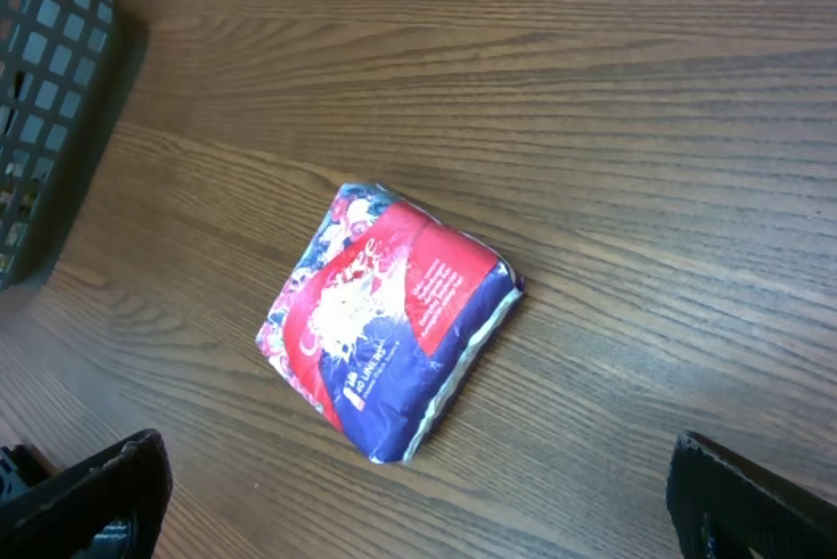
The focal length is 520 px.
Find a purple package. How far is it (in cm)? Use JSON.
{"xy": [400, 295], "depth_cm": 28.4}
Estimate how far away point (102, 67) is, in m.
0.527
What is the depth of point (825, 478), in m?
0.229
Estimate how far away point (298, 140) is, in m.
0.424
